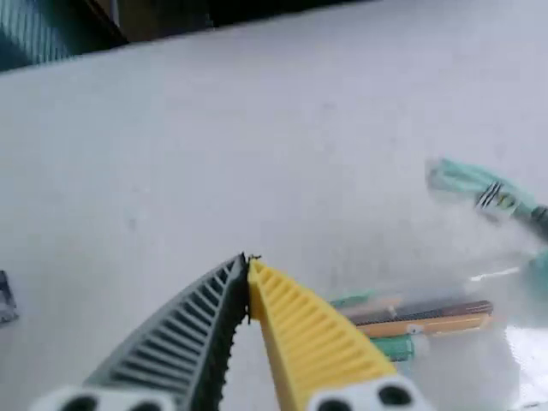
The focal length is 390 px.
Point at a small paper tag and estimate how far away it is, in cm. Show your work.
Location: (495, 203)
Edge pixels: (487, 215), (507, 192)
Size in the image = sqrt((507 - 487)^2 + (215 - 192)^2) = 30 px
True size ≈ 2.9 cm
Depth = focal length * true size / size in the image = 390 * 2.9 / 30 = 37.7 cm
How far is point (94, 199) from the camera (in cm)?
40.7
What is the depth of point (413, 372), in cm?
31.7
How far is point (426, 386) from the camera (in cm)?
31.3
